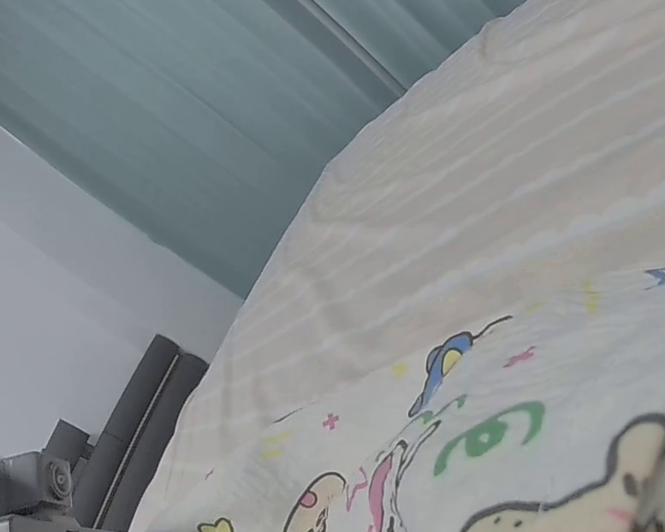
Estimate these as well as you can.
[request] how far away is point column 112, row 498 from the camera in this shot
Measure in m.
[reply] 1.930 meters.
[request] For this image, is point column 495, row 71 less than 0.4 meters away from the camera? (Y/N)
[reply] N.
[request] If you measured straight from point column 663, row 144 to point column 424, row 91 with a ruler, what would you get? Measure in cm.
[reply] 93.2 centimeters.
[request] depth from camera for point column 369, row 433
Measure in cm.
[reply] 17.8 centimeters.
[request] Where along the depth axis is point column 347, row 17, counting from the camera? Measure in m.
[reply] 1.500 meters.
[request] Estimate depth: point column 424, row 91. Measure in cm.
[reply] 109.5 centimeters.
